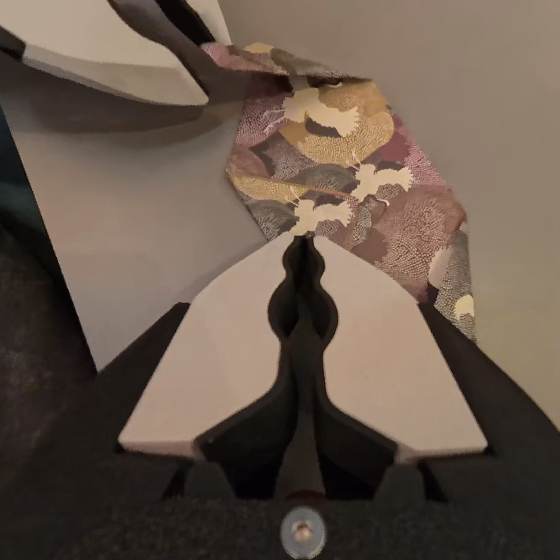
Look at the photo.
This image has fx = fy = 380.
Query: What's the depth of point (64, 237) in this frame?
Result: Estimated at 15.4cm.
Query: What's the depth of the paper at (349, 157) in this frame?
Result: Estimated at 14.8cm.
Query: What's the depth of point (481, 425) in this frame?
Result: Estimated at 6.5cm.
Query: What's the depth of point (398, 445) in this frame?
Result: Estimated at 6.3cm.
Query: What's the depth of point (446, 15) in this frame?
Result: Estimated at 15.1cm.
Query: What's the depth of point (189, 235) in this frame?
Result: Estimated at 15.1cm.
